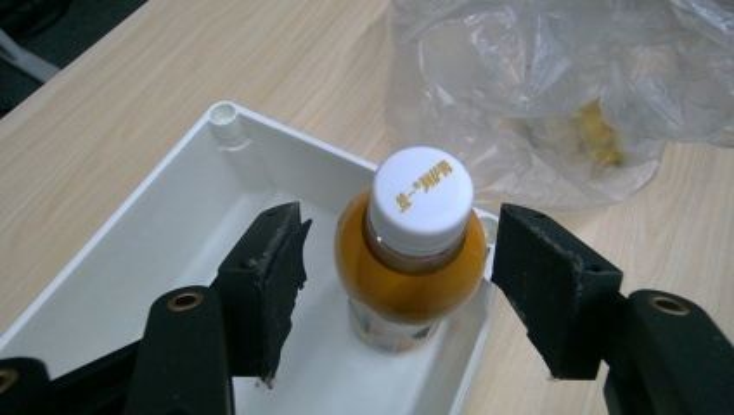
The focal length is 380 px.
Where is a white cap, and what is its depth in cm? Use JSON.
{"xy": [421, 201], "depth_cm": 10.5}
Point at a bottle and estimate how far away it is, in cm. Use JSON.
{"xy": [409, 239], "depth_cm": 10.6}
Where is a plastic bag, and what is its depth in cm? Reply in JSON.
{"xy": [551, 89], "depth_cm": 21.4}
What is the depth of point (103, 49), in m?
0.376
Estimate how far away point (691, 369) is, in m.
0.053
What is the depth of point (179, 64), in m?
0.364
